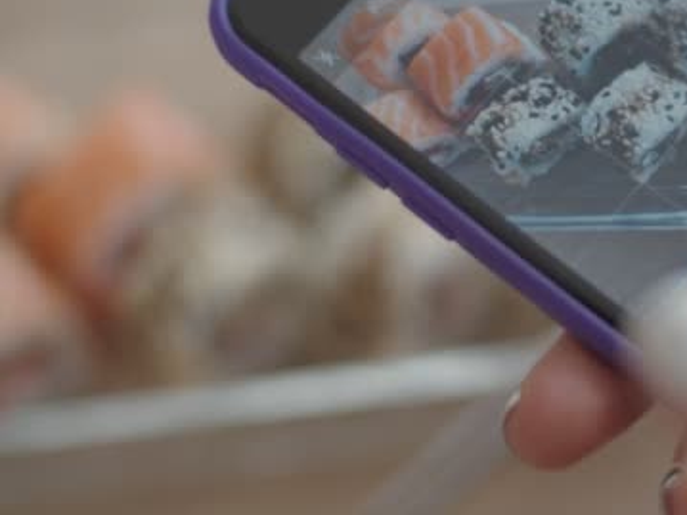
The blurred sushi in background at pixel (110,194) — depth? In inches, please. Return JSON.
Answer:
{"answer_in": 15.0}
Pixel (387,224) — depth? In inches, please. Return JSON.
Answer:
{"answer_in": 14.9}
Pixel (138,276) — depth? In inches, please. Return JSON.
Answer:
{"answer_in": 15.1}
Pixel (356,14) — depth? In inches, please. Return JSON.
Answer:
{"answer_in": 10.8}
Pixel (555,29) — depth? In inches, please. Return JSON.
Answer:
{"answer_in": 11.1}
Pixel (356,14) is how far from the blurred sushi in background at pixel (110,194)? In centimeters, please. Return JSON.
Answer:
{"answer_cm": 12.7}
